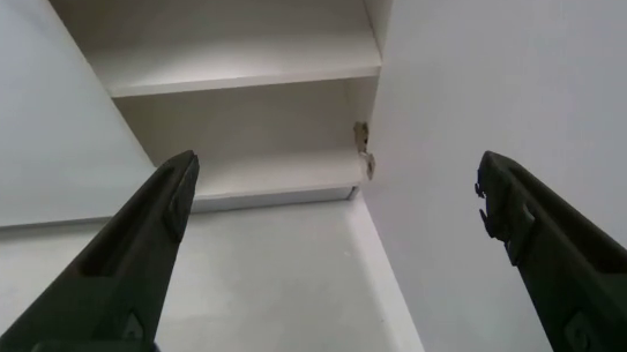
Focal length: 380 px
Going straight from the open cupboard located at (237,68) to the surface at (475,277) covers 15 inches.
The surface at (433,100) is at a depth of 15 inches.
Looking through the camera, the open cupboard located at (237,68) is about 20 inches away.
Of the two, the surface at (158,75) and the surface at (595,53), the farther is the surface at (158,75).
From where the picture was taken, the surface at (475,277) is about 14 inches away.
